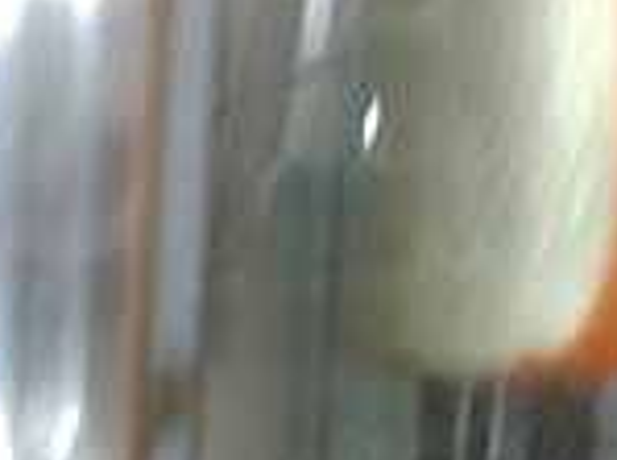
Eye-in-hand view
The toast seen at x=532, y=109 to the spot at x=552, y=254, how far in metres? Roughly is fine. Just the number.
0.03

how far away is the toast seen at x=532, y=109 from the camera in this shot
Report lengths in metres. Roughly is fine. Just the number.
0.23

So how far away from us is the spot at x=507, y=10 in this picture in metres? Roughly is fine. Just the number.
0.25

